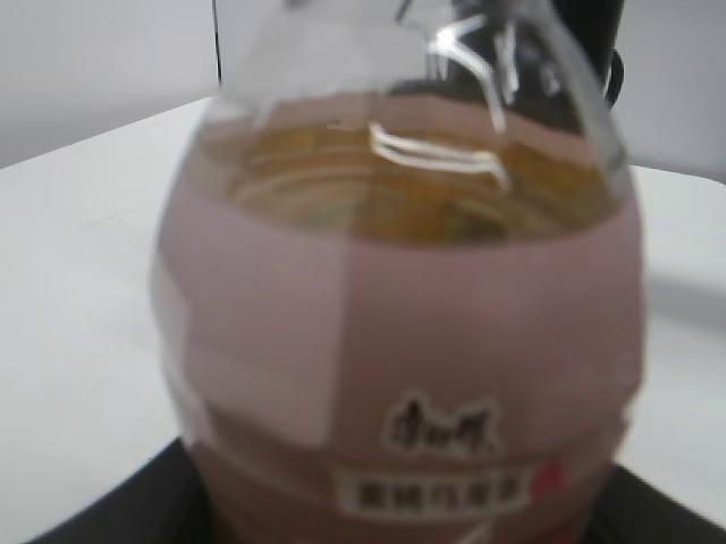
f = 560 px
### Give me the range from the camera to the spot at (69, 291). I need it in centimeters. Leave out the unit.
33.4

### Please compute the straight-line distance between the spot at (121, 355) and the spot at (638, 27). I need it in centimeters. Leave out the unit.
49.7

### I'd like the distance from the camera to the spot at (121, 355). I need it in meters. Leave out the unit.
0.290

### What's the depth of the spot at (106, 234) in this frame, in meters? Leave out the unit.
0.395

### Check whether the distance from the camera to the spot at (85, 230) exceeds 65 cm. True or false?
False.

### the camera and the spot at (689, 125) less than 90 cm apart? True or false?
True.

